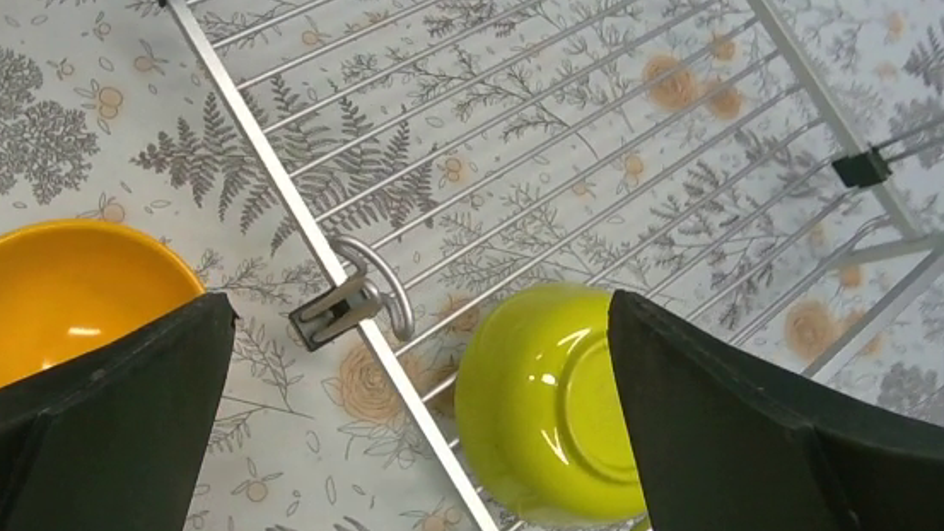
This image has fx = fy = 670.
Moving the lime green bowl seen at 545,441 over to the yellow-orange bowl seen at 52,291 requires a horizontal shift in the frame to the left.
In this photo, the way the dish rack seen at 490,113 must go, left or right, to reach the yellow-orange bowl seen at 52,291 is left.
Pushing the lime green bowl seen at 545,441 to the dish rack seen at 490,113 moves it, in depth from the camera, farther
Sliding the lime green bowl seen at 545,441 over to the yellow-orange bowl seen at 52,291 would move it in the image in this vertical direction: up.
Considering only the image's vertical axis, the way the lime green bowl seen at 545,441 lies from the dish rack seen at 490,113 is down.
